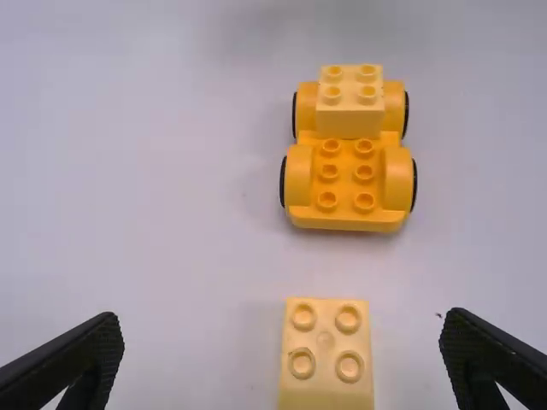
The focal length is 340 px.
I need to line up with the light yellow block near column 326, row 350. How far sideways?

Right by 0.015m.

After going 0.03m forward, am I still short of the light yellow block near column 326, row 350?
A. No B. Yes

A

